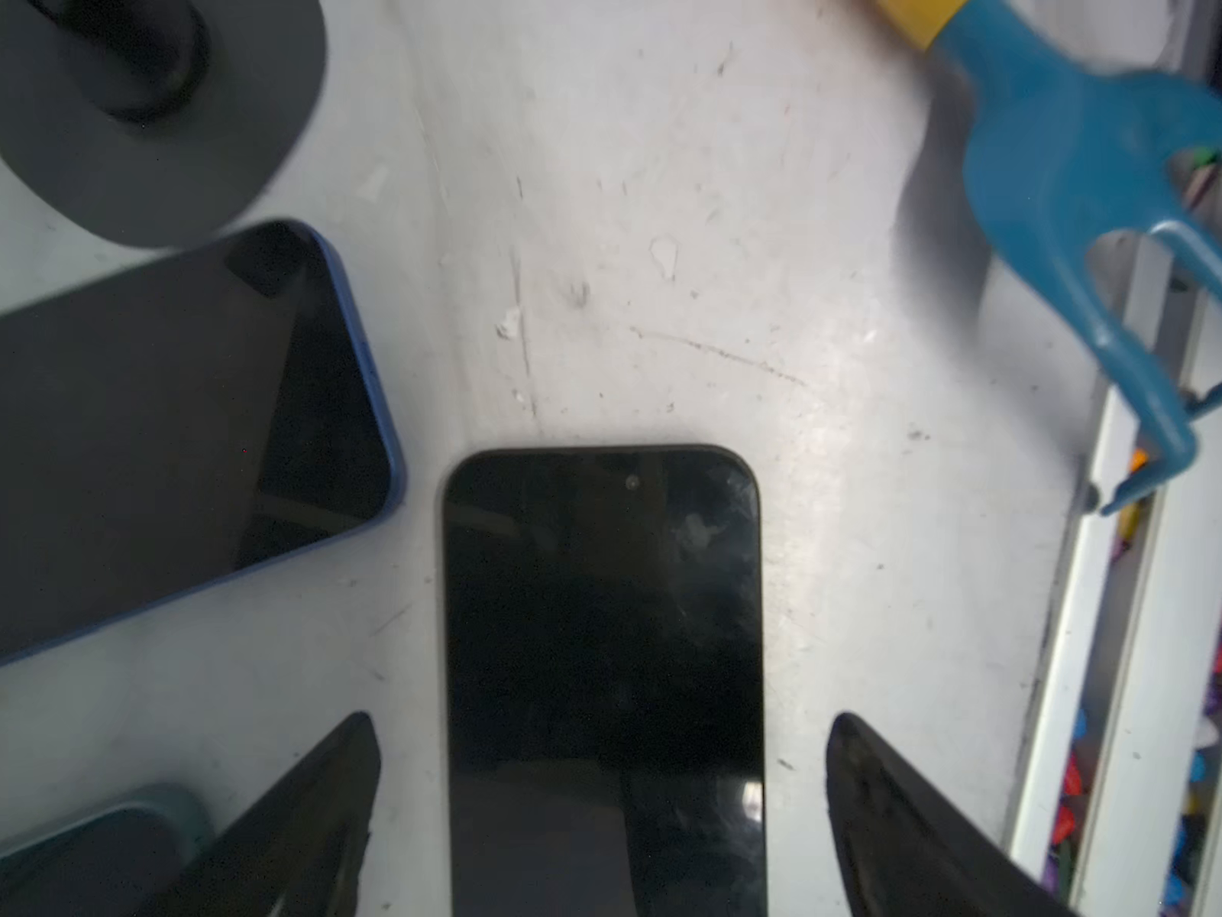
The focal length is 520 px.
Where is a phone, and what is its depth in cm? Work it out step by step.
Location: (606, 759)
Opposite edges: (447, 687), (762, 680)
Apparent size = √((762 − 447)² + (687 − 680)²) = 315 px
Real size ≈ 7.3 cm
Depth = focal length × real size / apparent size = 520 × 7.3 / 315 = 12.1 cm
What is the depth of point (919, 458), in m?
0.125
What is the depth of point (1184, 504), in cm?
12.8
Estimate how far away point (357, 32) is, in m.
0.128
